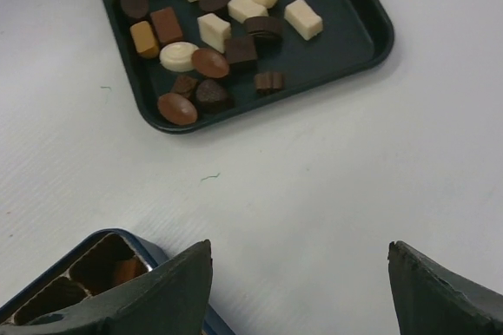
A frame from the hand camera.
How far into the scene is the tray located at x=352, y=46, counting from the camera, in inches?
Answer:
It's 14.3 in away.
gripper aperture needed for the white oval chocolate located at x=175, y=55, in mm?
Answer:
Around 29 mm, I'd say.
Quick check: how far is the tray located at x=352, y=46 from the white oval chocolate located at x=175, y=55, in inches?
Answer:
Straight line: 6.5 in.
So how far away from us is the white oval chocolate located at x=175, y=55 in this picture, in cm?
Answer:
I'd say 34.1 cm.
